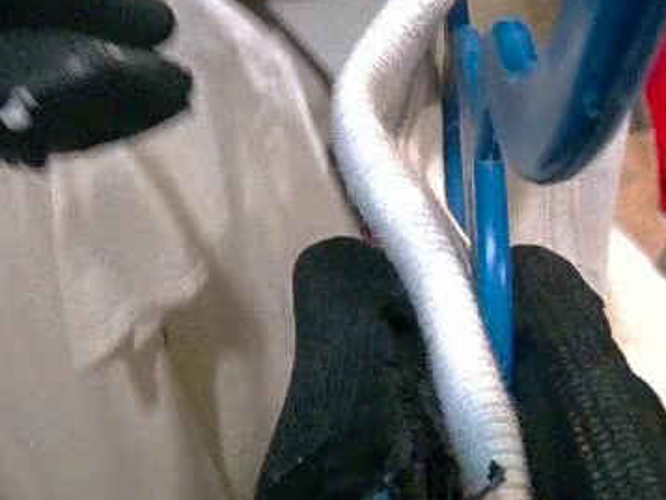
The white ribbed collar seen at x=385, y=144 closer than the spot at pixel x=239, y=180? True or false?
true
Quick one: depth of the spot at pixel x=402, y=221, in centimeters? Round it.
Roughly 7 cm from the viewpoint.
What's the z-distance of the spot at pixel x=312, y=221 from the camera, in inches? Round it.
22 in.
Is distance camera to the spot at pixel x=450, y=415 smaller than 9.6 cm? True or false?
true
